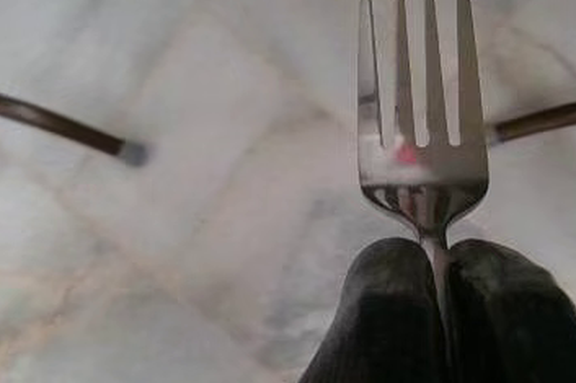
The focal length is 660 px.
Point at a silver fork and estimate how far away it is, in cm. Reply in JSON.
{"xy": [429, 184], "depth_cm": 11.0}
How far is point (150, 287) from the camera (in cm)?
68.2
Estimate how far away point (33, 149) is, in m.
0.713
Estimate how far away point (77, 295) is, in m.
0.684
